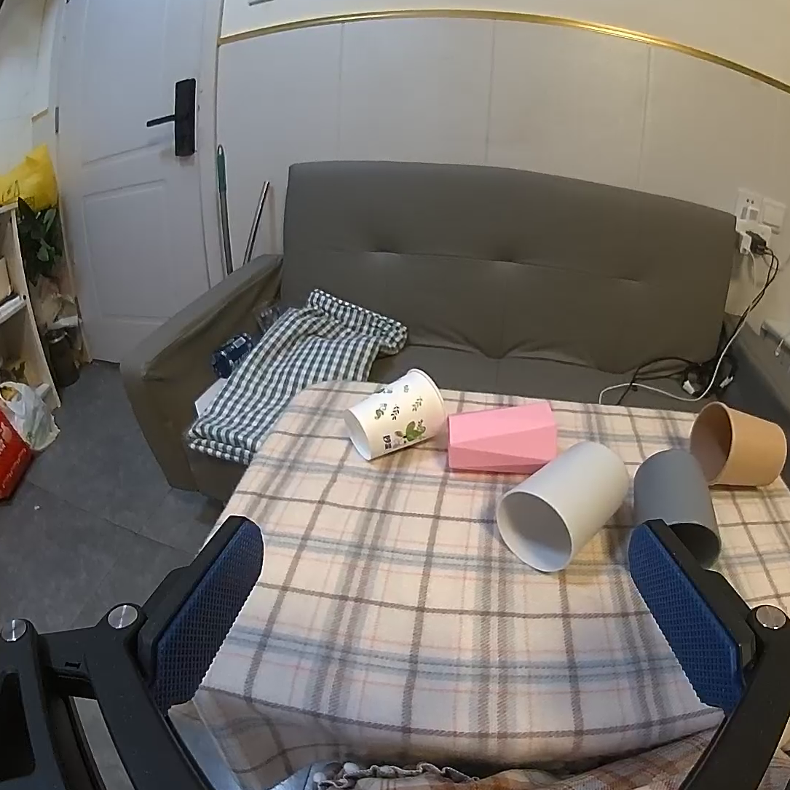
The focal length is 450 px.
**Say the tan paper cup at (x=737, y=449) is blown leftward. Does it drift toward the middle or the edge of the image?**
the middle

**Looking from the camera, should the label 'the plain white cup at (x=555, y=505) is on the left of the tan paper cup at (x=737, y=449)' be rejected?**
no

